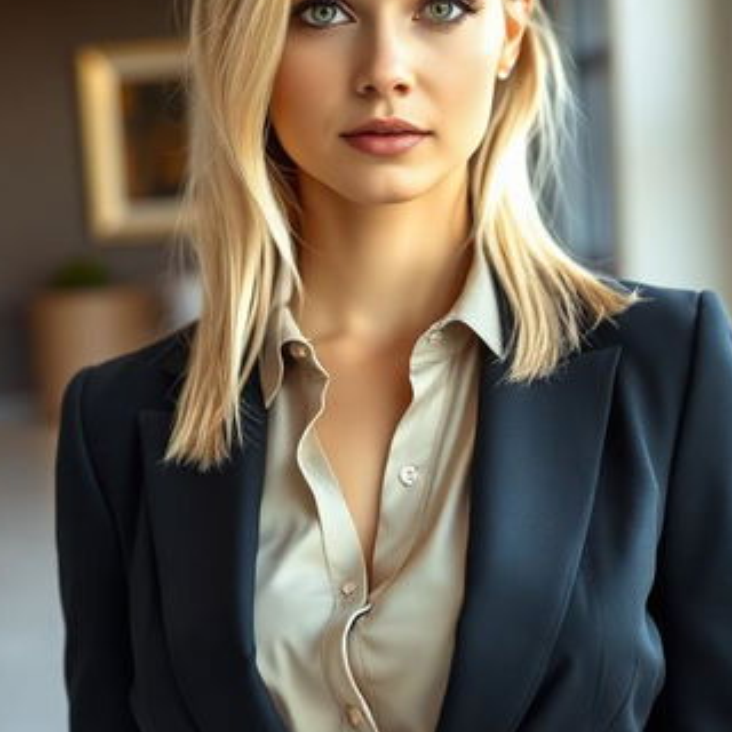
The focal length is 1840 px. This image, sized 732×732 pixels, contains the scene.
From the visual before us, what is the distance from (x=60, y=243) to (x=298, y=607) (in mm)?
13529

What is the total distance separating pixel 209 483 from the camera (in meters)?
1.29

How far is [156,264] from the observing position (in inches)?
573

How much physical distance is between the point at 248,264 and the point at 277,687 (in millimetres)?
314

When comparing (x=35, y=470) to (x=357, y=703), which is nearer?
(x=357, y=703)

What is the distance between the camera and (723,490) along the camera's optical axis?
1226mm

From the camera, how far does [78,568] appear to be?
133 cm

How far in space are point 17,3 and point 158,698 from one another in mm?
13770

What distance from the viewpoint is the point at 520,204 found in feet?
4.55

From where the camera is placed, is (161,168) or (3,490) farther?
(161,168)

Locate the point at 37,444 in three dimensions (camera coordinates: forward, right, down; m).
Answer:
(12.71, -2.26, 0.55)

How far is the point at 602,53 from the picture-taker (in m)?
11.2

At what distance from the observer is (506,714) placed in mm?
1171

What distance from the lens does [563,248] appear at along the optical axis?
1.44m

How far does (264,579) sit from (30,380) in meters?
13.6

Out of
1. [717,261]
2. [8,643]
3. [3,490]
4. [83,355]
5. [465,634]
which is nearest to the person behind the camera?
[465,634]

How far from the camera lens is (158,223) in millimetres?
14617

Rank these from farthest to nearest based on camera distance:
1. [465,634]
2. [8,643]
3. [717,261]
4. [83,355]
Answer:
1. [83,355]
2. [717,261]
3. [8,643]
4. [465,634]

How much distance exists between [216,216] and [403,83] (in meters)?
0.22

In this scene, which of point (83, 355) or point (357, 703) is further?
point (83, 355)

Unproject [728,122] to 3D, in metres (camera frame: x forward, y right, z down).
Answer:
(8.44, 1.67, -1.12)

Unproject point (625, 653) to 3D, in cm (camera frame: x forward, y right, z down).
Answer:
(120, 17, 19)

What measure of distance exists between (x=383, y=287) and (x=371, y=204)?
89 mm
